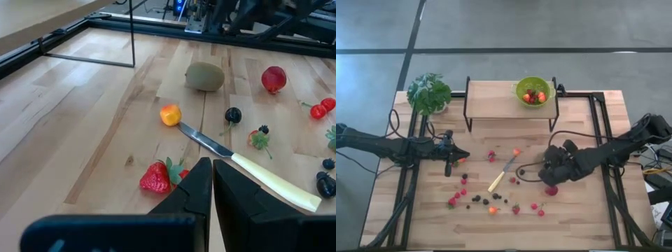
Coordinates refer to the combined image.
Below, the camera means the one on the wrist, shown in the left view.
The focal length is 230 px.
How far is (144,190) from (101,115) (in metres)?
0.154

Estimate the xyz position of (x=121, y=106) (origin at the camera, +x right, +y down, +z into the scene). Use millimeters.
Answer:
(-73, -32, 377)

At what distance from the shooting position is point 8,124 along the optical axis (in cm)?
33.1

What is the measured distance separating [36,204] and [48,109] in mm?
170

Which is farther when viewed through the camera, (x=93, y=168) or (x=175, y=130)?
(x=175, y=130)

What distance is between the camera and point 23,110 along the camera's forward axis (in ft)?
1.170

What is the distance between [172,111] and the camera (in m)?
0.328

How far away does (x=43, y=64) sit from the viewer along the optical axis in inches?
18.91

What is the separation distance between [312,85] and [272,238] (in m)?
0.526

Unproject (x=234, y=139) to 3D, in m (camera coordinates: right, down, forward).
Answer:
(0.096, 0.019, 0.321)

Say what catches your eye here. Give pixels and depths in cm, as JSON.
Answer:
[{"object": "knife", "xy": [246, 162], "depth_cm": 27.2}]

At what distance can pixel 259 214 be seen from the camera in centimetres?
5.5

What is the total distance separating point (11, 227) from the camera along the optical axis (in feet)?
0.715

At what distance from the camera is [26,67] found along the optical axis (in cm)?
46.8

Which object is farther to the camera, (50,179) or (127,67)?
(127,67)

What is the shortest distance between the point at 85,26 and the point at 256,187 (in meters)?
0.735

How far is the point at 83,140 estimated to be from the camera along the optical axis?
12.24 inches

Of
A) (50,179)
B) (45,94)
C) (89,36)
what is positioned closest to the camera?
(50,179)
